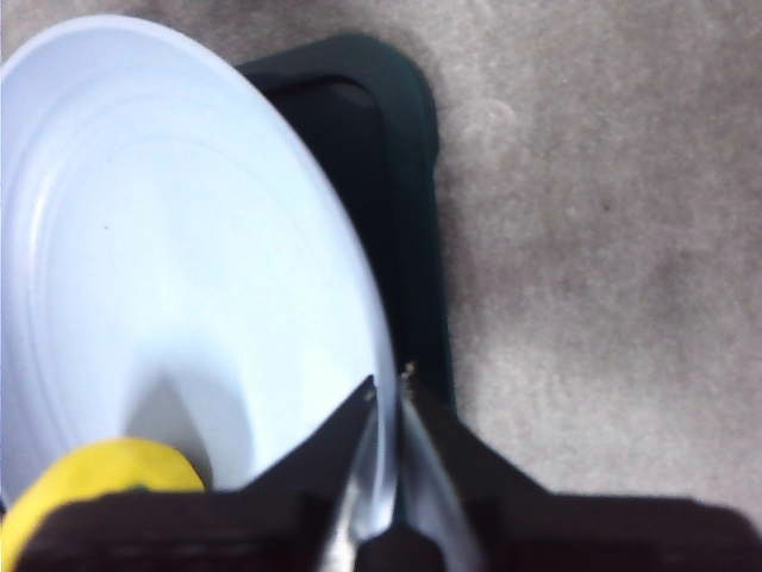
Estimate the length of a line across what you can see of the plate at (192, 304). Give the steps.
Real span ~ 13.5 cm
Edges: (198, 44), (198, 467)
Apparent span = 467 - 44 = 423 px
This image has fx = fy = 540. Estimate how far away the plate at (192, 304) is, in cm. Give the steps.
Distance = focal length * real span / apparent span = 540 * 13.5 / 423 = 17.2 cm
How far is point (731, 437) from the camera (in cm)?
12.6
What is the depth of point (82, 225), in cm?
19.3
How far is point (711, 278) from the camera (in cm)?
12.3
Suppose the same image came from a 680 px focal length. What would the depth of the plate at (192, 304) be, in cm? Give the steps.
Distance = focal length * real span / apparent span = 680 * 13.5 / 423 = 21.7 cm
